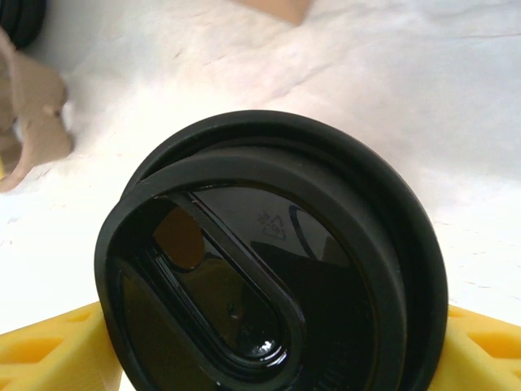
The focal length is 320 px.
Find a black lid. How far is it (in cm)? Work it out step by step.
Location: (269, 258)
Edges: (96, 251), (439, 249)
Size in the image = √((439 - 96)² + (251 - 249)²) = 343 px
Real size ≈ 7.6 cm
Distance from the camera = focal length × real size / size in the image = 320 × 7.6 / 343 = 7.1 cm
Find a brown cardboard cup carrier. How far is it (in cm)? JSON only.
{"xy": [33, 91], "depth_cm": 20.1}
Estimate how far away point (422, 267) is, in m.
0.07
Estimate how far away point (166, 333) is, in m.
0.08
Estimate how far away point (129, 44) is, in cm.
21.7
